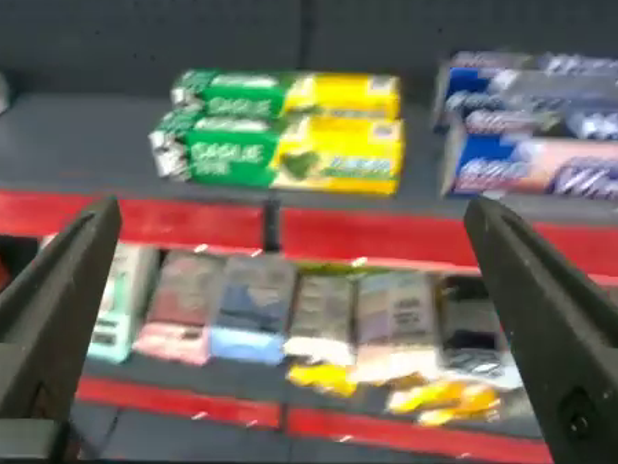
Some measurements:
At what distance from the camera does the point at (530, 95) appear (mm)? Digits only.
378
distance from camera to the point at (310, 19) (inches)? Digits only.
21.1
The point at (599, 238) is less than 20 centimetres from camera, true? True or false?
False
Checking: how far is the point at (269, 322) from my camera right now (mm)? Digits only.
703
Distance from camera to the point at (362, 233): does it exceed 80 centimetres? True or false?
False
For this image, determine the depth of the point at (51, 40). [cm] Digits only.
56.6
